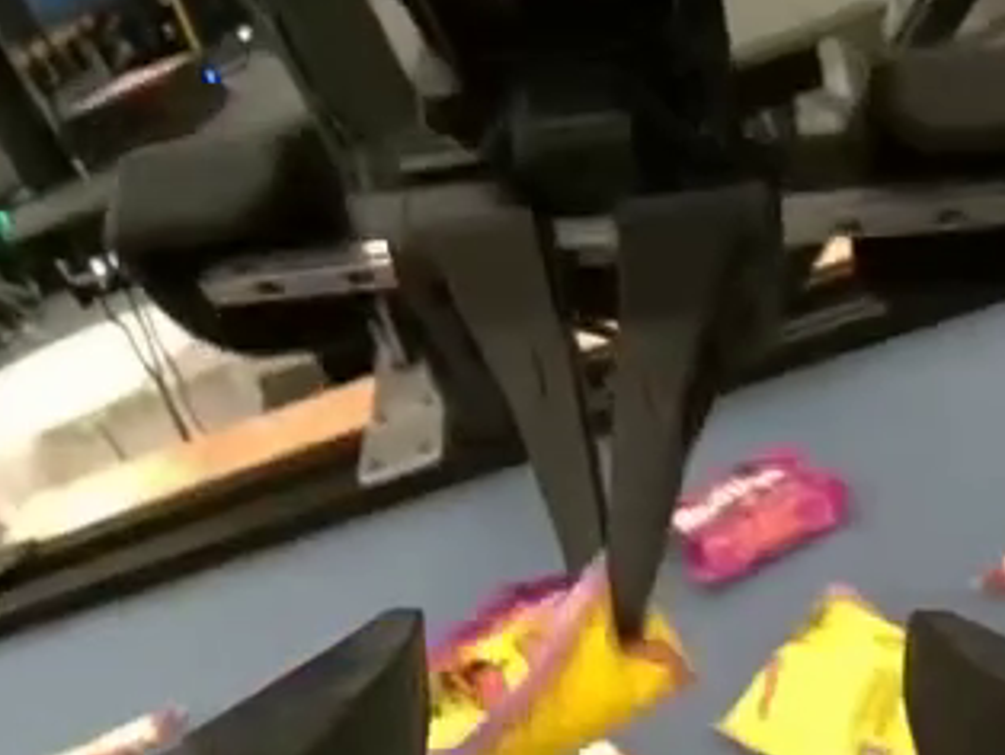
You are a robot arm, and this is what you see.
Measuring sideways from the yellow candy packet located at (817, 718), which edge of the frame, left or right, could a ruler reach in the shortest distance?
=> Right
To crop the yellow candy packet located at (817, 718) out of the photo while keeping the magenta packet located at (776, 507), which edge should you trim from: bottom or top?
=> Bottom
